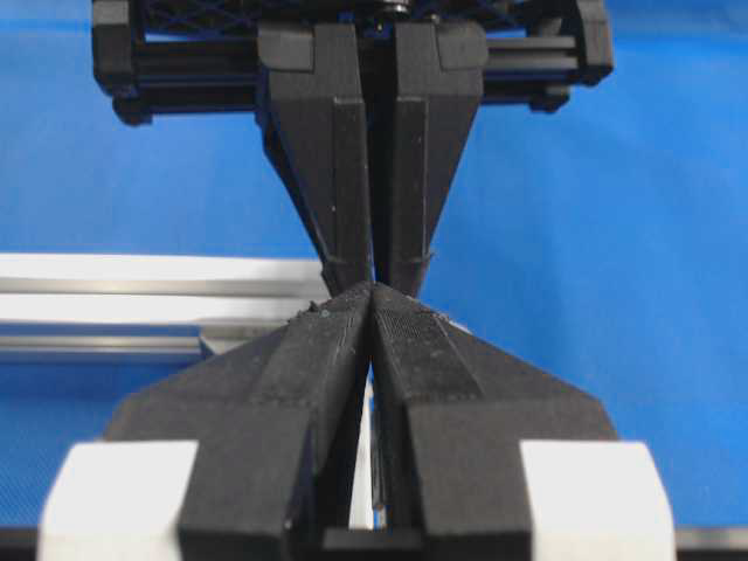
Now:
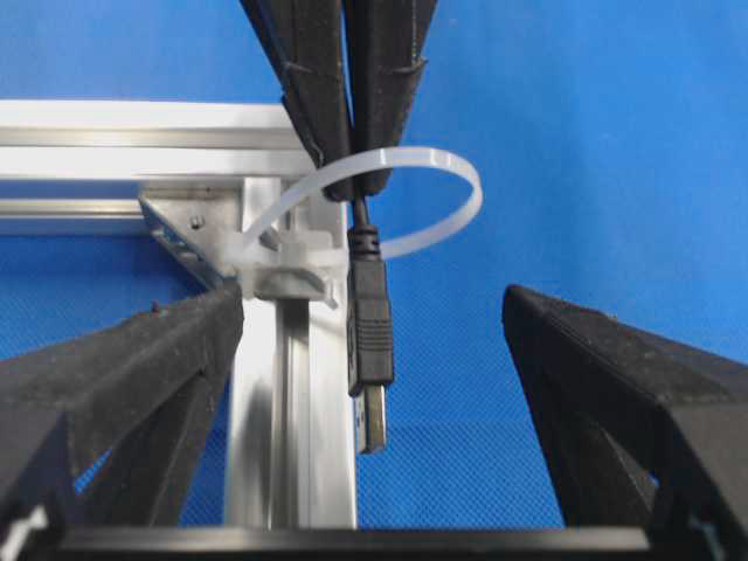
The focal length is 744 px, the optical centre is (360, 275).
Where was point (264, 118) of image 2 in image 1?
[299, 272]
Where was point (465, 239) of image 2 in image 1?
hidden
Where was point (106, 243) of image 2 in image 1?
[163, 371]
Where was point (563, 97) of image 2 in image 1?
[545, 244]
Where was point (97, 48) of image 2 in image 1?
[153, 198]
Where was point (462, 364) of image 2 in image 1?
hidden
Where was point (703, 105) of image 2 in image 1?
[664, 252]
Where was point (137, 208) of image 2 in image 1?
[191, 344]
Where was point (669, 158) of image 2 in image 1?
[635, 299]
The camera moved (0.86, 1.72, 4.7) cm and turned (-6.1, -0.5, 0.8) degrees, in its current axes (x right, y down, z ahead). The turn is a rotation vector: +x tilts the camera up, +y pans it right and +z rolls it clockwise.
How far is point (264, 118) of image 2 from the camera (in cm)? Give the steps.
Match in image 1: (299, 272)
Lens distortion: small
Without the rotation = (299, 272) rotated by (6.1, 0.5, -0.8) degrees = (305, 193)
Disparity in y = 193 - 118 = 75 px
Pixels from centre = 193 - 275 = -82 px
Depth = (focal length * move down - pixels from centre * move ahead) / disparity = (744 * 1.72 - (-82) * 4.7) / 75 = (1279.68 - (-385.4)) / 75 = 1665.08 / 75 = 22.2 cm
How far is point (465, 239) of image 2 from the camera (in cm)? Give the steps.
Match in image 1: hidden, so can't triangulate
Depth ~ 24.0 cm
